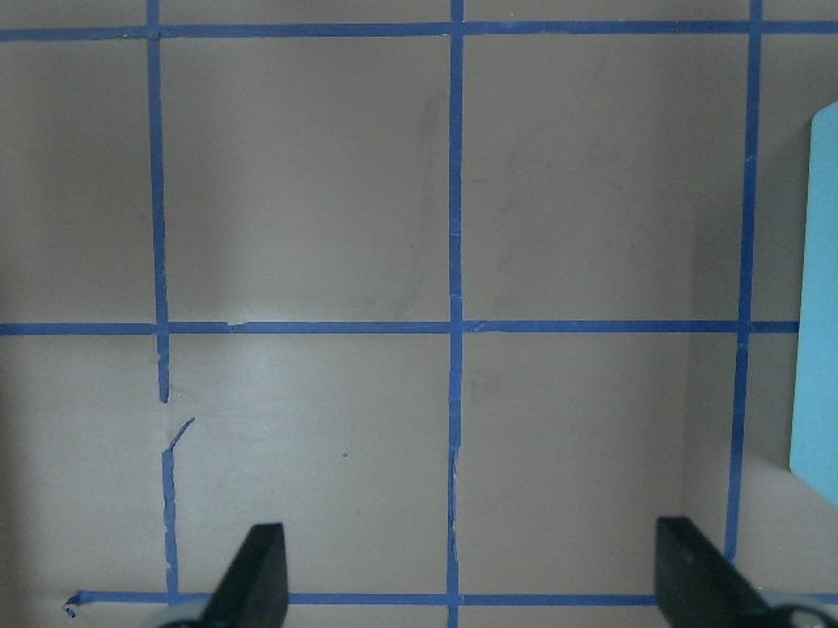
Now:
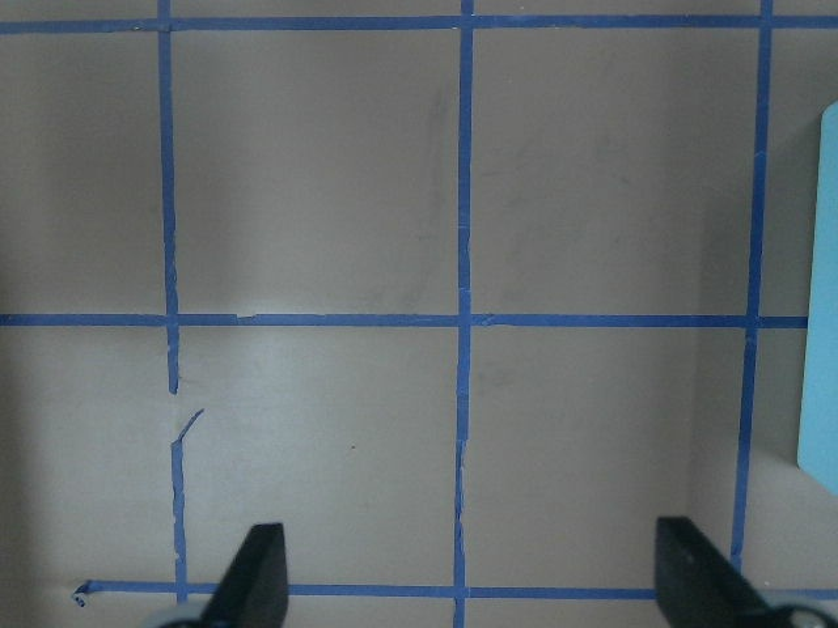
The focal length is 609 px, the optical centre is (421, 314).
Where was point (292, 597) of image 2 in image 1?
[290, 602]
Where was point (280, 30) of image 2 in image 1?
[270, 37]
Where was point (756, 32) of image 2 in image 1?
[745, 37]
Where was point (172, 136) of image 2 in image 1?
[161, 144]
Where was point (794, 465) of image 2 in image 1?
[786, 470]
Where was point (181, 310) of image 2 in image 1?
[171, 318]
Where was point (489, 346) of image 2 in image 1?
[481, 352]
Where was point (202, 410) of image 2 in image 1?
[193, 418]
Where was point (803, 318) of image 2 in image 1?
[794, 323]
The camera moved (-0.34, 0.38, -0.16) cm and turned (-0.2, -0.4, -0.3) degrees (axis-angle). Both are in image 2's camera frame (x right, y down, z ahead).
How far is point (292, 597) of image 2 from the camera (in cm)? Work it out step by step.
In image 1: (290, 602)
Lens distortion: small
With the camera's turn undone = (290, 602) rotated by (0.2, 0.4, 0.3) degrees = (293, 598)
Parallax in x = 293 - 292 = 1 px, too small to triangulate
Estimated depth: about 54.0 cm
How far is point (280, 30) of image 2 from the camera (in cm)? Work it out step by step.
In image 1: (270, 37)
Lens distortion: small
With the camera's turn undone = (270, 37) rotated by (0.2, 0.4, 0.3) degrees = (276, 34)
Parallax in x = 276 - 280 = -4 px, too small to triangulate
Estimated depth: about 48.8 cm
